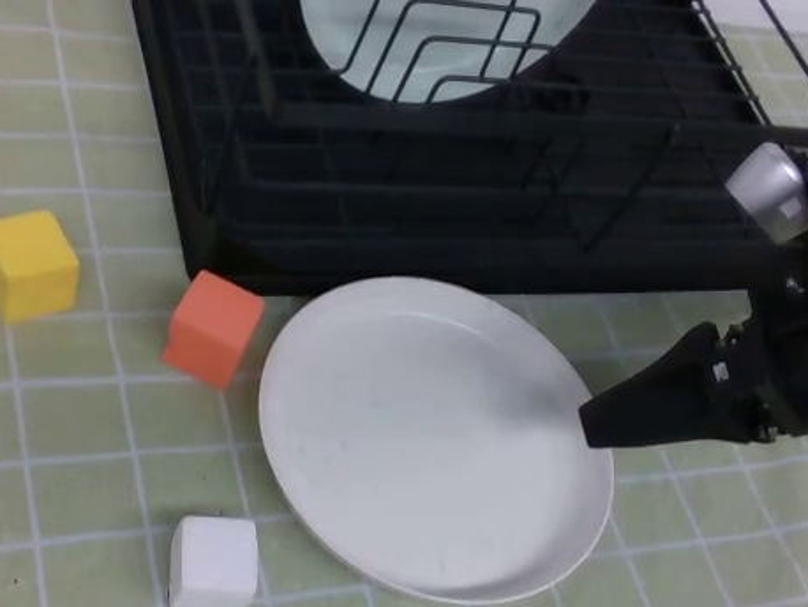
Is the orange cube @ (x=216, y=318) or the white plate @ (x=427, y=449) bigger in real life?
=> white plate
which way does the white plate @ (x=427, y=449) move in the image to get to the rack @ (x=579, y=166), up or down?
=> up
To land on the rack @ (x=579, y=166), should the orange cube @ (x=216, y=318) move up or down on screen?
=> up
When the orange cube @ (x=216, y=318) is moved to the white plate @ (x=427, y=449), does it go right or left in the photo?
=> right
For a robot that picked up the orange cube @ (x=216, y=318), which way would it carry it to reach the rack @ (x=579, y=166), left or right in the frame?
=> right
